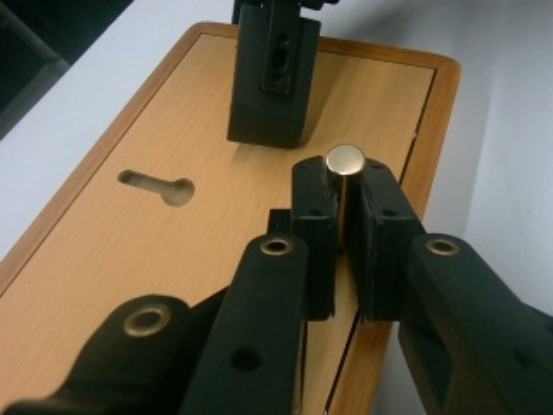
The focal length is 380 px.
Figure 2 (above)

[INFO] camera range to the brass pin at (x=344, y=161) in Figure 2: 9 centimetres
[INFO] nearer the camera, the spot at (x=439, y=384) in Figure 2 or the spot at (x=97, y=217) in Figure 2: the spot at (x=439, y=384) in Figure 2
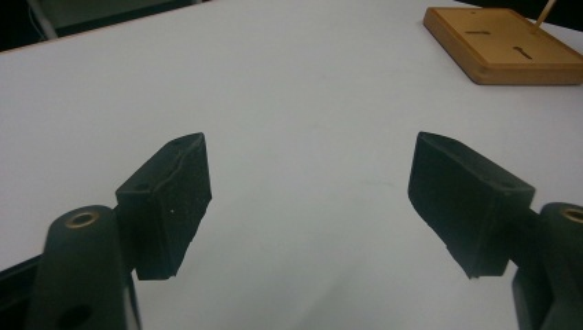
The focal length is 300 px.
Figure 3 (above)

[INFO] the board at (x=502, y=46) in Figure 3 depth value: 35 centimetres
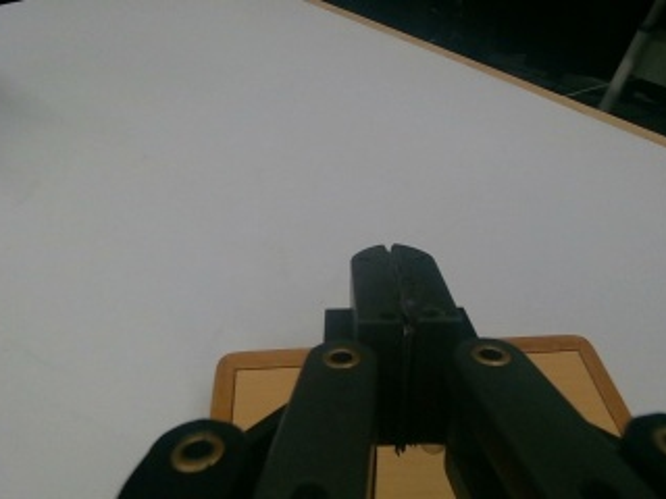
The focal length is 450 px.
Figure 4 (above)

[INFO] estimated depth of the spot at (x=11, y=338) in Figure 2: 12 centimetres
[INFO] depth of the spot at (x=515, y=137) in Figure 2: 13 centimetres
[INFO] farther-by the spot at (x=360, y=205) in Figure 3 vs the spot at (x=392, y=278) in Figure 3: 3 centimetres
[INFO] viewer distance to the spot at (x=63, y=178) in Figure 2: 29 centimetres
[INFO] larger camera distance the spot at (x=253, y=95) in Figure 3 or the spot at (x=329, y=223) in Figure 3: the spot at (x=253, y=95) in Figure 3
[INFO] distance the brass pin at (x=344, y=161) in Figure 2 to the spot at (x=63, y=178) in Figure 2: 26 centimetres
